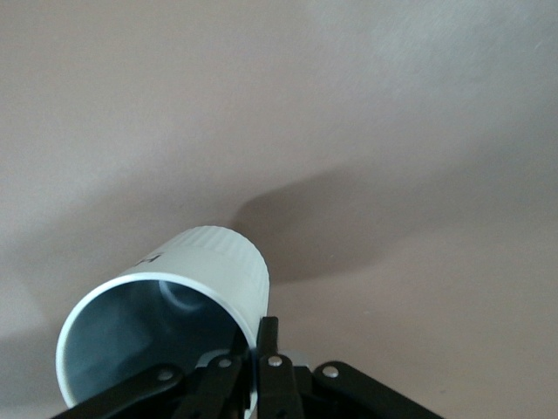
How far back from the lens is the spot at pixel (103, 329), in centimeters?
Roughly 15.5cm from the viewpoint.
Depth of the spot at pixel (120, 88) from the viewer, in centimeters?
The camera is 26.5cm from the spot at pixel (120, 88).
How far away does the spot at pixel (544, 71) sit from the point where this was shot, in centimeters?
Looks like 22.4cm.
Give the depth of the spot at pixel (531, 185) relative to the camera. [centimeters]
The spot at pixel (531, 185) sits about 24.3cm away.
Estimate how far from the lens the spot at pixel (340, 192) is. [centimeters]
The depth is 26.3cm.
